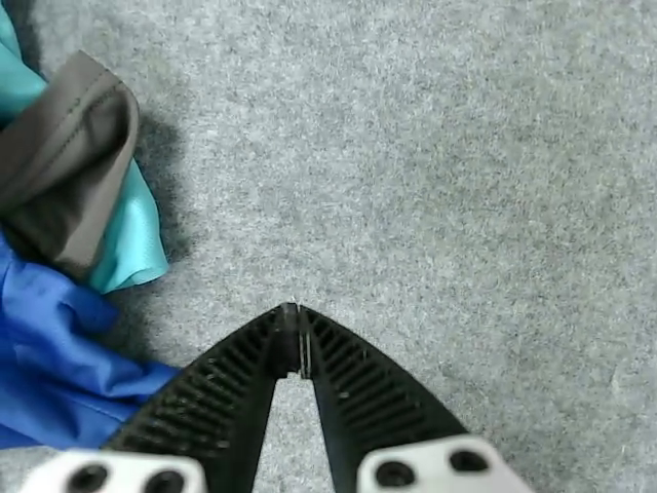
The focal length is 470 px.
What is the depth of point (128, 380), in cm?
18.6
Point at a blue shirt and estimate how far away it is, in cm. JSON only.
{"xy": [52, 359], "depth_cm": 17.8}
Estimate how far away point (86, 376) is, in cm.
17.9
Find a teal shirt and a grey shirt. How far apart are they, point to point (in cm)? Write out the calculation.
Teal shirt: at (133, 236), depth ~ 19.4 cm
Grey shirt: at (62, 163), depth ~ 18.2 cm
Offset in the image plane ~ 3.6 cm
Depth offset = 19.4 - 18.2 = 1.2 cm
Distance = sqrt(offset in the image plane**2 + depth offset**2) = sqrt(3.6**2 + 1.2**2) = 3.8 cm
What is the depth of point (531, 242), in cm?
21.4
